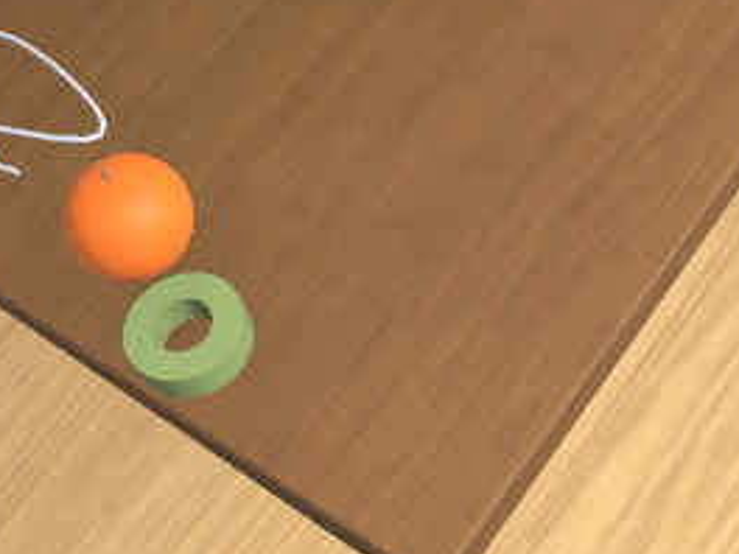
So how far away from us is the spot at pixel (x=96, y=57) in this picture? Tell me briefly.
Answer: Around 71 centimeters.
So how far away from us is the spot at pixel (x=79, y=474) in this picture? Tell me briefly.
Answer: Around 134 centimeters.
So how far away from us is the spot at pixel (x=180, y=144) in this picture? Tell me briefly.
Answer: Around 66 centimeters.
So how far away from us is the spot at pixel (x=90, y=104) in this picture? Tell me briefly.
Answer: Around 68 centimeters.
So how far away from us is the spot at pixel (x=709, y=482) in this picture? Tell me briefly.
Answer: Around 121 centimeters.
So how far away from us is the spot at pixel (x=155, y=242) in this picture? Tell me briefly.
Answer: Around 56 centimeters.
